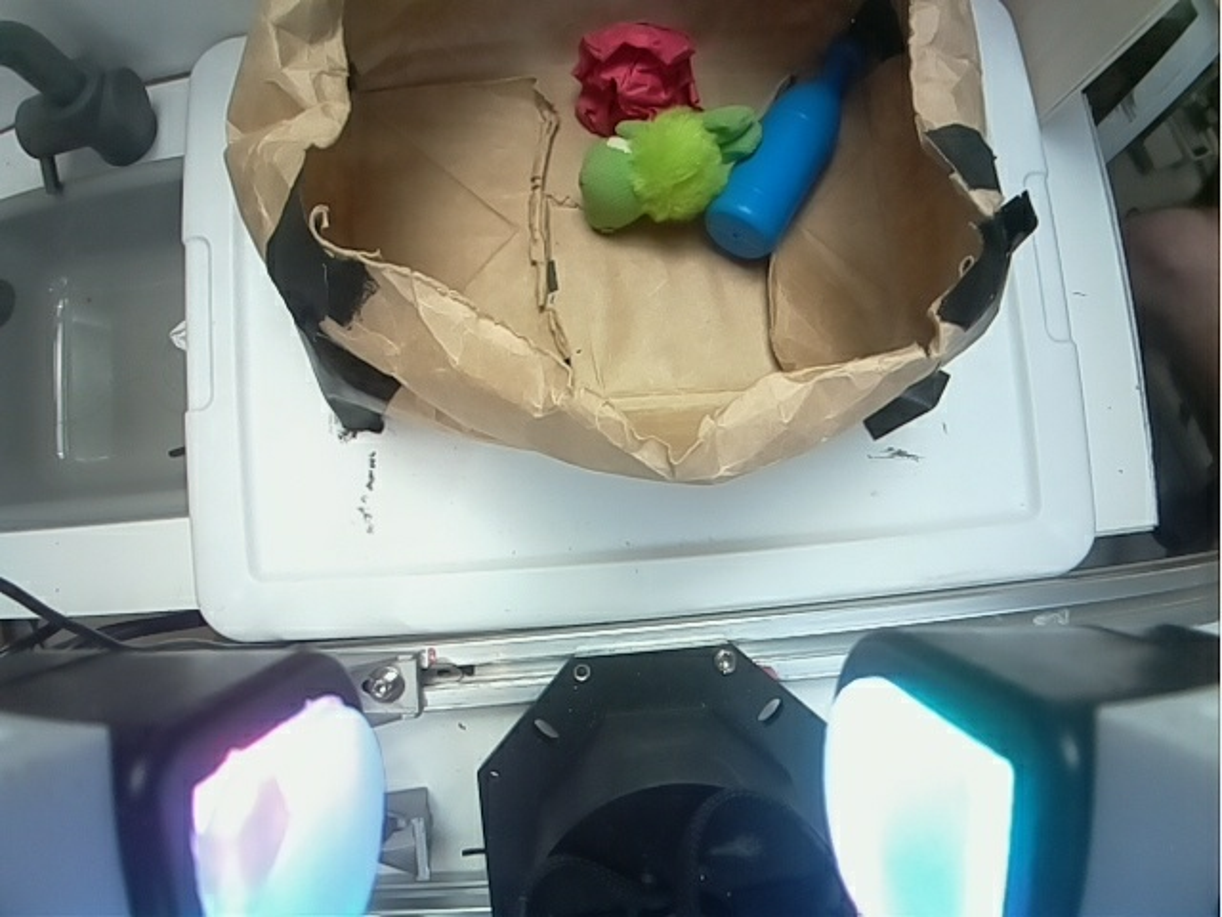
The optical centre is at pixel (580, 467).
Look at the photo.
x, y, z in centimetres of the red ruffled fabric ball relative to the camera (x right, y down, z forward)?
2.3, -16.7, 25.5
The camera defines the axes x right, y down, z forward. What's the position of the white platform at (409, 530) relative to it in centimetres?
-7.6, 2.8, 27.9
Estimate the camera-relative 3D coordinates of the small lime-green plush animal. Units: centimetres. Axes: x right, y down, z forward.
3.3, -12.0, 24.9
